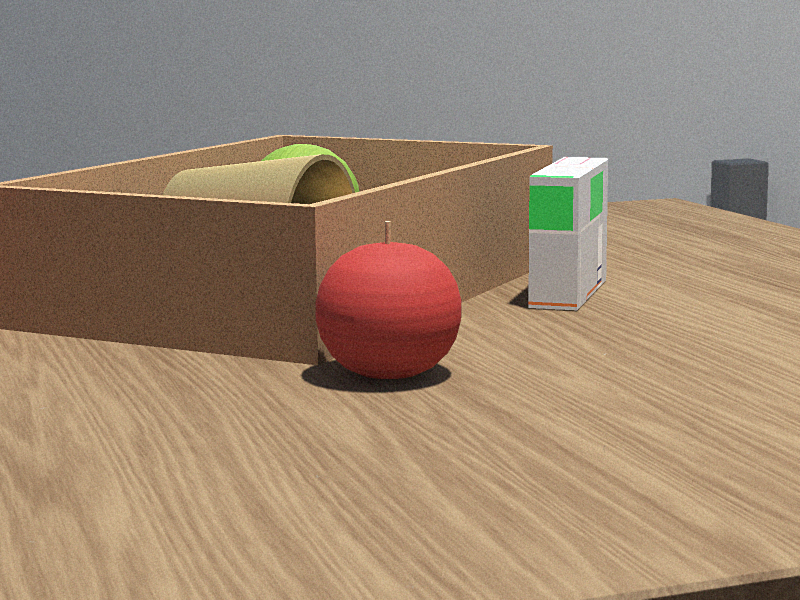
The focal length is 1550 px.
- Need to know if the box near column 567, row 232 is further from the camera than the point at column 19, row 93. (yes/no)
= No
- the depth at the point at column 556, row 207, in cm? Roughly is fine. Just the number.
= 84
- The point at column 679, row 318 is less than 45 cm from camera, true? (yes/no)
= No
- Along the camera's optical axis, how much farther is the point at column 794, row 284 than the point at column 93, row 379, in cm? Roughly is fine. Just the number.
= 21
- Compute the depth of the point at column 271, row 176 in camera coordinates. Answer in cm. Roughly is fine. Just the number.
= 83
